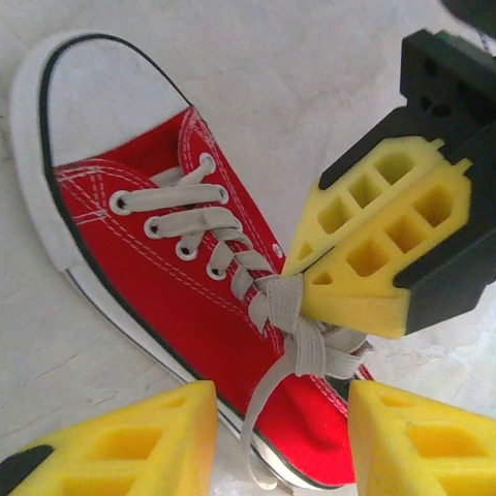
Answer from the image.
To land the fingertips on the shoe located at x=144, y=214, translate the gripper 5.6 centimeters to the left, 1.3 centimeters up and 8.7 centimeters forward.
